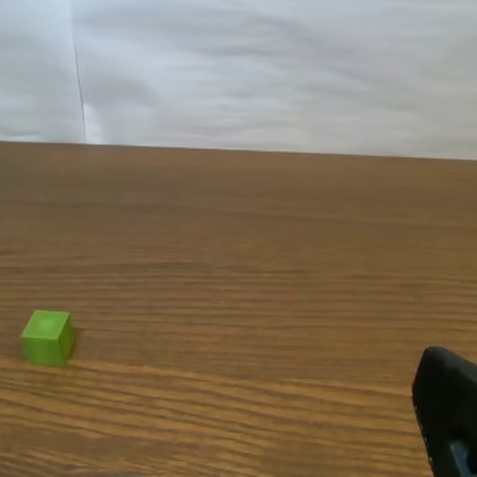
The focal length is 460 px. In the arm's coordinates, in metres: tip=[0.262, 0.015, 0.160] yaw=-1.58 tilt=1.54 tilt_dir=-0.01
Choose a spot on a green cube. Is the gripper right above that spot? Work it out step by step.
Green cube: at (46, 336)
Where the gripper would land: below the picture
Gap right in the picture ≈ -0.097 m
Gap up in the picture ≈ 0.155 m
Picture right, in the arm's axes = (cos(yaw), sin(yaw)) = (cos(-1.58), sin(-1.58)) = (-0.009, -1.000)
Picture up, in the arm's axes = (-sin(yaw), cos(yaw)) = (1.000, -0.009)
Move = gap right × picture right + gap up × picture up = -0.097 × (-0.009, -1.000) + 0.155 × (1.000, -0.009) = (0.156, 0.096) m
Target = tip + move = (0.262, 0.015) + (0.156, 0.096) = (0.418, 0.111) m
Distance to move = √(0.156² + 0.096²) = 0.183 m
Lined up (within 0.02 m)? 0.183 ≥ 0.02, so no
